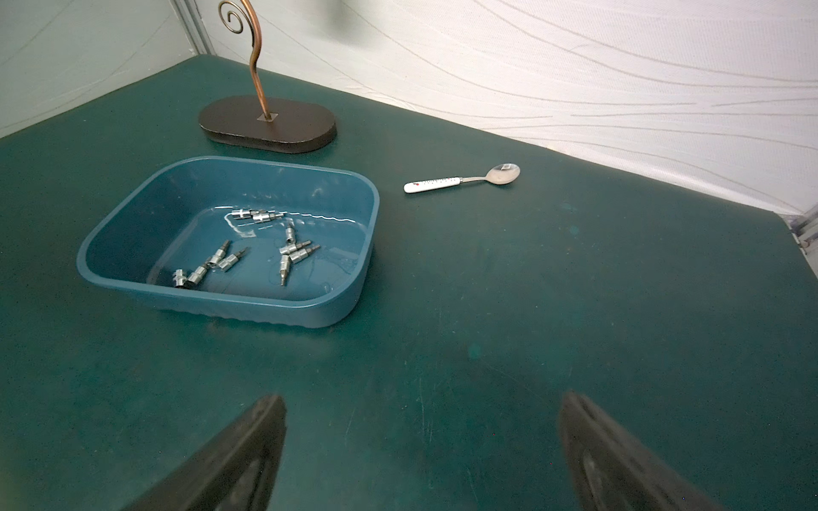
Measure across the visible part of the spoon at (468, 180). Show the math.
Real size ≈ 18.5 cm
Opposite edges: (409, 193), (520, 170)
Apparent size = √((520 − 409)² + (193 − 170)²) = 113 px
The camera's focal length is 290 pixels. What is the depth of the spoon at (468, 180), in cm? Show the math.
Distance from the camera = focal length × real size ÷ apparent size = 290 × 18.5 ÷ 113 = 47.5 cm
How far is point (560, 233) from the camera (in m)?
0.405
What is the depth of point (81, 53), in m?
0.506
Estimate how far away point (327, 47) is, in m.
0.567
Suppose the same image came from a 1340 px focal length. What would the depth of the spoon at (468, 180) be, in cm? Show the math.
Distance from the camera = focal length × real size ÷ apparent size = 1340 × 18.5 ÷ 113 = 219.4 cm
